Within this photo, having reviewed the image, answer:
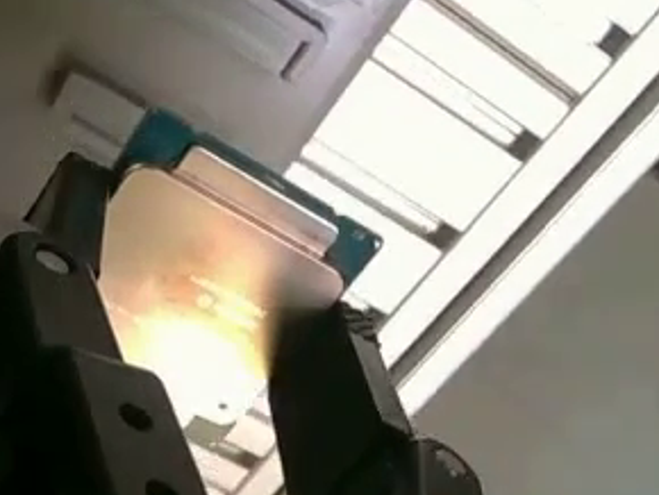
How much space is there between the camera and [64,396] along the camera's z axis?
8.1 cm

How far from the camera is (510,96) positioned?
0.301m

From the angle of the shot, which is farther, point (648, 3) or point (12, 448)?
point (648, 3)

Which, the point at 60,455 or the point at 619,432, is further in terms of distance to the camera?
the point at 619,432

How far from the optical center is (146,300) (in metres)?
0.142

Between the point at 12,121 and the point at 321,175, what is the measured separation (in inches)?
4.00

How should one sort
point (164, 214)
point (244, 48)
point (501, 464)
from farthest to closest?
point (501, 464)
point (244, 48)
point (164, 214)

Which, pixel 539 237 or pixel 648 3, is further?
pixel 539 237

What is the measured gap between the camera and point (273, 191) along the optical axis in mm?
142

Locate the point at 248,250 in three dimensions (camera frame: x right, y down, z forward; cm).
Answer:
(-1.3, 0.1, 14.0)

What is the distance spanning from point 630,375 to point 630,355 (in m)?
0.041

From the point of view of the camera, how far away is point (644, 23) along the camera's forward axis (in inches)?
11.70

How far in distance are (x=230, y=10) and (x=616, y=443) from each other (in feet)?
4.661

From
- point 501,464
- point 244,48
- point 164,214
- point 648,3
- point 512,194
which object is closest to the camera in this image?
point 164,214

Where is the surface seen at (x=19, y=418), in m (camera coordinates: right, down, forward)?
(-0.030, 0.017, 0.084)

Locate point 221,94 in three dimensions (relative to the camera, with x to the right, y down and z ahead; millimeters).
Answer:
(-33, -46, 275)

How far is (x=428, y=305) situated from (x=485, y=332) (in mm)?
24

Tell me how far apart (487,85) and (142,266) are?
188 mm

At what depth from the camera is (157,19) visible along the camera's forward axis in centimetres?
26.2

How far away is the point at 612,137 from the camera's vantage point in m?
0.313

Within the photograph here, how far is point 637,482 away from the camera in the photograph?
158.4 cm

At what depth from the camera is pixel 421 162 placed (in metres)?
0.307

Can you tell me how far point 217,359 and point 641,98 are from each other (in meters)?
0.213
